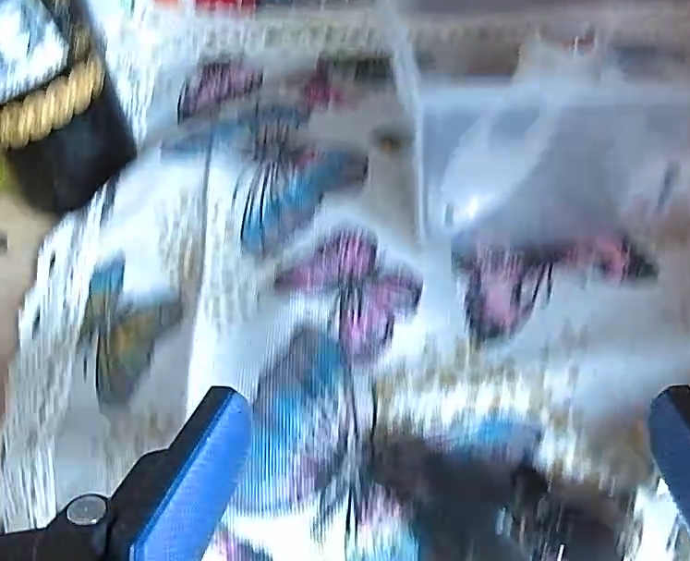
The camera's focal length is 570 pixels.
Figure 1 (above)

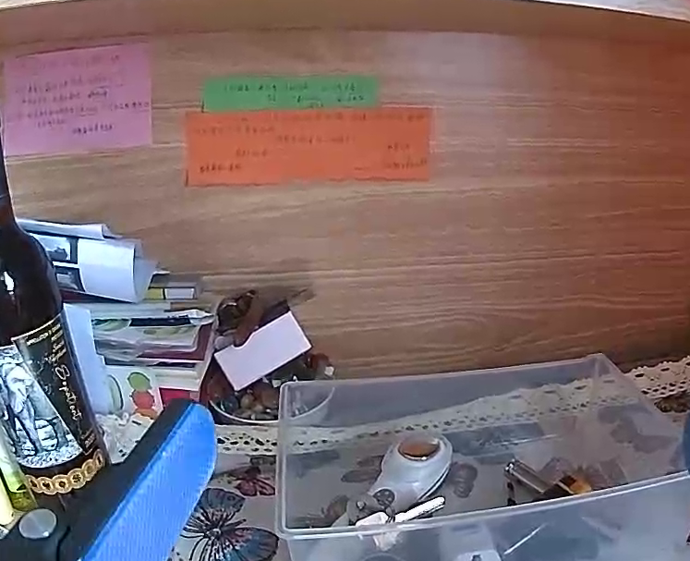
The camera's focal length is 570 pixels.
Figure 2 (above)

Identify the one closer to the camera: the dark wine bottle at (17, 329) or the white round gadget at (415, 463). dark wine bottle
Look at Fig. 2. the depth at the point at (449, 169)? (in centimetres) 48.5
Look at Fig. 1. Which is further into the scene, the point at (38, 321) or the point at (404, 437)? point at (38, 321)
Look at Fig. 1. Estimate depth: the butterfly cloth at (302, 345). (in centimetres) 18.8
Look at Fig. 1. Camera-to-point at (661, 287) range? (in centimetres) 18.7
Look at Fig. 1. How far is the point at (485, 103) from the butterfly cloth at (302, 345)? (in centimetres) 9.7
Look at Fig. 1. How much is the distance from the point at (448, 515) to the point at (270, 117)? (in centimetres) 19.4
